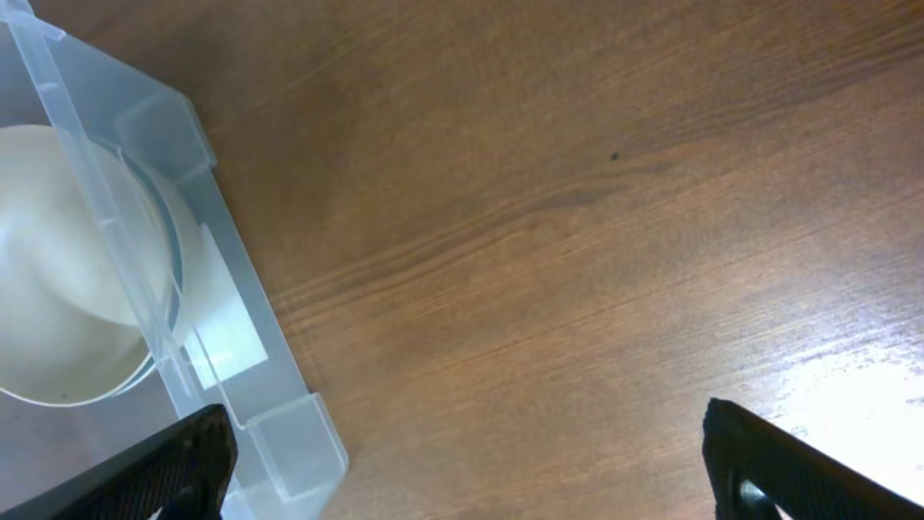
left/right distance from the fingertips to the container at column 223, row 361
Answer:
199 mm left
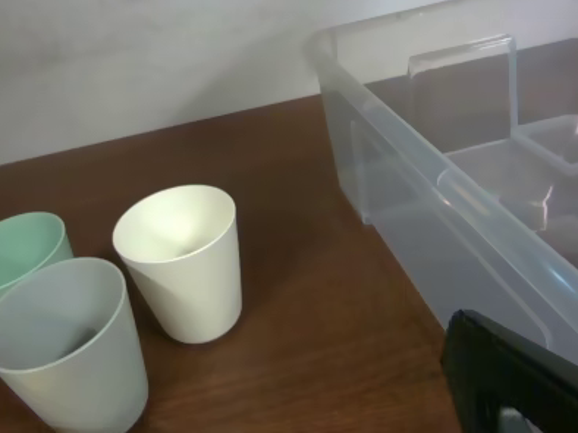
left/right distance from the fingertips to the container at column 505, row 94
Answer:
247 mm right
